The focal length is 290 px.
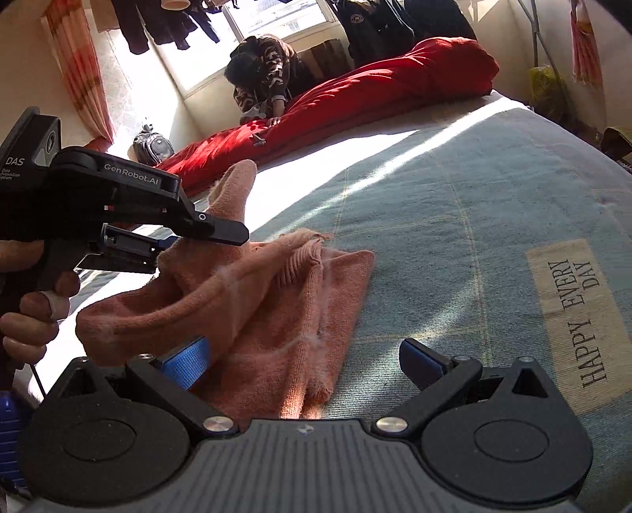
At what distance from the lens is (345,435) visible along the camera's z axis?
0.175 ft

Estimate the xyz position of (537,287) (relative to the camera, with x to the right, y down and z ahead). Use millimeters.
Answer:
(186, 14, 185)

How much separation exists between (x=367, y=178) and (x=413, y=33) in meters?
1.307

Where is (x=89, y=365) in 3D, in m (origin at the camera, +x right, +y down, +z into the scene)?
(-0.068, 0.030, 0.070)

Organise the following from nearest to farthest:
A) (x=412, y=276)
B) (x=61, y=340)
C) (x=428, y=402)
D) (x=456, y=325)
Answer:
(x=428, y=402) → (x=456, y=325) → (x=412, y=276) → (x=61, y=340)

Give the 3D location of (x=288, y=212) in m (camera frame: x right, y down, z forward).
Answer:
(-0.031, -0.094, 0.471)

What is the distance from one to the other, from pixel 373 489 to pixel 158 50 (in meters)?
3.270

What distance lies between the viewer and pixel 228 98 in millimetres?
2236

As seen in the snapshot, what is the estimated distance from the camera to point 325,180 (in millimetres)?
512

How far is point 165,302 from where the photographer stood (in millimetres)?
194

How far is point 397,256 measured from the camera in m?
0.285

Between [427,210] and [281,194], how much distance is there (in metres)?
0.310

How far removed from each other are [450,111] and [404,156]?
0.299 m

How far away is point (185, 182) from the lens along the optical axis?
0.982 m

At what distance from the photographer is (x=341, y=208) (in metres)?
0.404

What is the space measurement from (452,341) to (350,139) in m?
0.590

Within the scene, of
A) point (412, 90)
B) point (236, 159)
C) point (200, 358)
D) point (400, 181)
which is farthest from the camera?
point (236, 159)

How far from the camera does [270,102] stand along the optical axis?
1184mm

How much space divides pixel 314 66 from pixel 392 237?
67.62 inches

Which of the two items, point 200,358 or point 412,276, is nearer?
point 200,358

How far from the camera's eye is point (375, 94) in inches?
26.70

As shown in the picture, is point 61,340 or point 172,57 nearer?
point 61,340

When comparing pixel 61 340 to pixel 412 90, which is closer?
pixel 61 340
